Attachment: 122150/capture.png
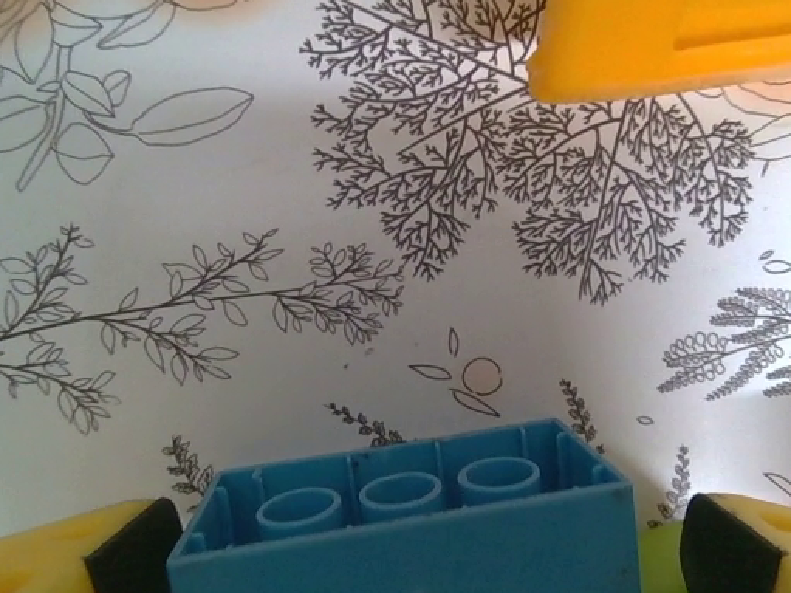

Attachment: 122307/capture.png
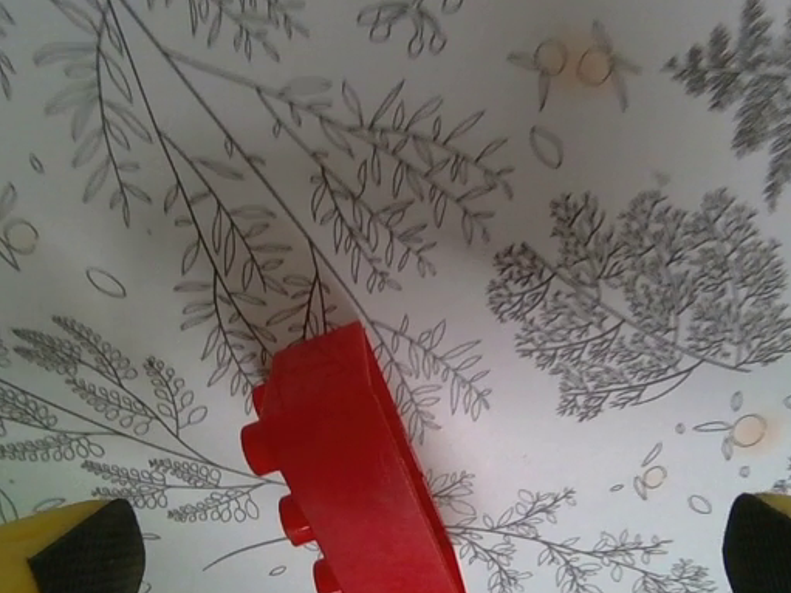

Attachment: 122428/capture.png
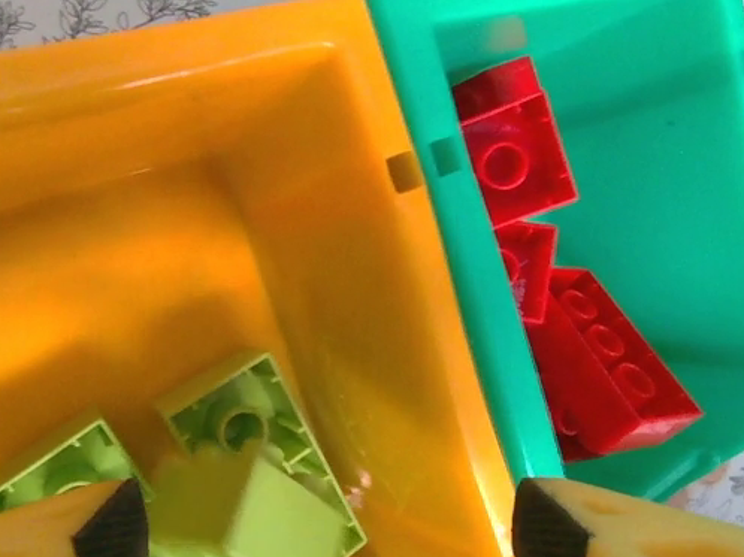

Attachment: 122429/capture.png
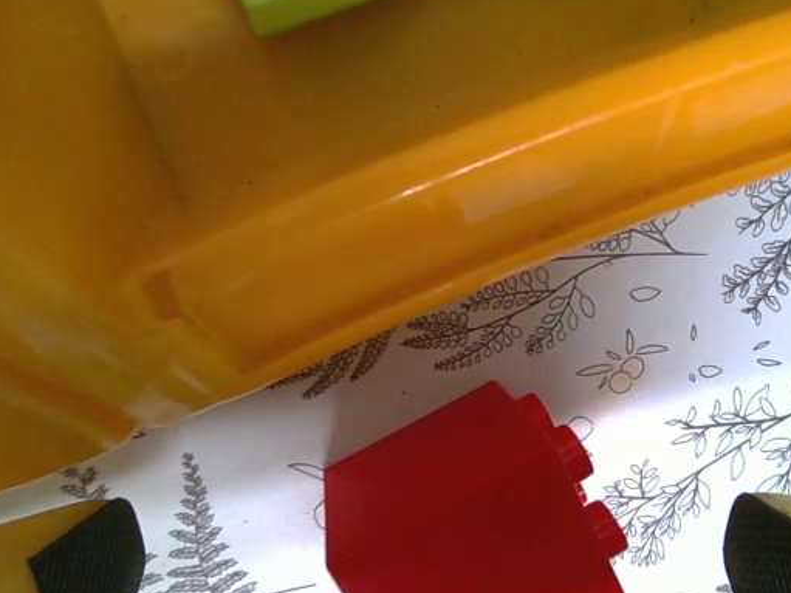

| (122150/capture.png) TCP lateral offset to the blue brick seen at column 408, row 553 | left by 0.3 cm |
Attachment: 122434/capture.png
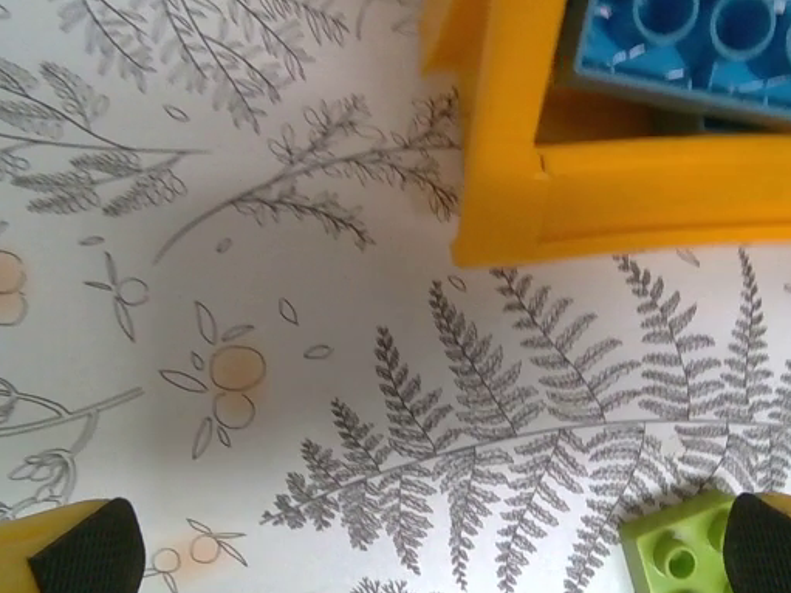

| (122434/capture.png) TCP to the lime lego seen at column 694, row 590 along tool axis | 3.6 cm |
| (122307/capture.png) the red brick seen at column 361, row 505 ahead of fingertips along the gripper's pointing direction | 0.8 cm |
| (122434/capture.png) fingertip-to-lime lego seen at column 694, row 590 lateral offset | right by 6.8 cm |
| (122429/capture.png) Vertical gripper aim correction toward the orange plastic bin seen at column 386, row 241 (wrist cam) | up |
